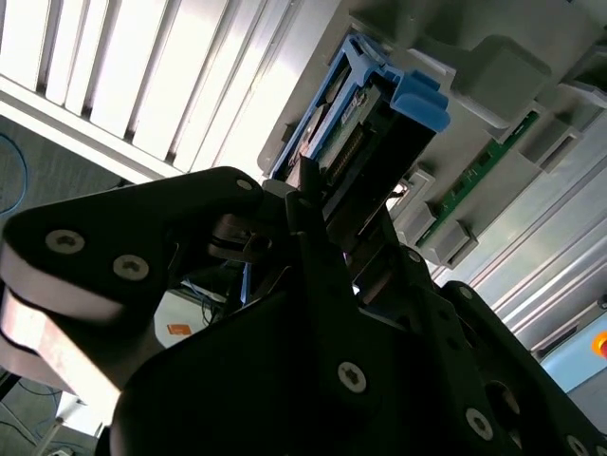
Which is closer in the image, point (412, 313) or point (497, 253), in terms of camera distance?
point (412, 313)

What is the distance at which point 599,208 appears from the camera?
0.323 metres

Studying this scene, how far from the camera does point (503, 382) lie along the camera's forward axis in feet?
0.311

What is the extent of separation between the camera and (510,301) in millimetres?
383

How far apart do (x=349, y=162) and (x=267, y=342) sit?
82 millimetres

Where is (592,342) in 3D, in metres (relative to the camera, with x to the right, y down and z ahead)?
(0.274, 0.110, 0.350)

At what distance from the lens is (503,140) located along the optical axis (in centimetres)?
27.3

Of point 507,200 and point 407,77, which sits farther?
point 507,200

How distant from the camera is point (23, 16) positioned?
28.6 cm

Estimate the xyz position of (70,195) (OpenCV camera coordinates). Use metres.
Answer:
(-0.836, -0.111, 1.344)

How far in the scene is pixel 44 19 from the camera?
286 millimetres

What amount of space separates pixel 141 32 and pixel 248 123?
0.105 m

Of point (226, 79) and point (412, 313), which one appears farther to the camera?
point (226, 79)

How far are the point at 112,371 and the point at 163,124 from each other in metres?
0.295

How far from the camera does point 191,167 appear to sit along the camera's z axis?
341mm

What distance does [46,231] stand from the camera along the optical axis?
0.069 m

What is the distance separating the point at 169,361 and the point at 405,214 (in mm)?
293

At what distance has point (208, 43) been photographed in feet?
0.935

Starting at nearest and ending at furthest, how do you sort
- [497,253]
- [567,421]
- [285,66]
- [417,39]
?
1. [567,421]
2. [417,39]
3. [285,66]
4. [497,253]

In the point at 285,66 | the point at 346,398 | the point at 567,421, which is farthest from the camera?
the point at 285,66

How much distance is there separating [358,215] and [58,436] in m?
2.651

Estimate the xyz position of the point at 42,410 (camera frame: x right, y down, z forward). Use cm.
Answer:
(-144.8, 102.9, 206.7)

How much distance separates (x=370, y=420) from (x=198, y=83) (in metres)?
0.296
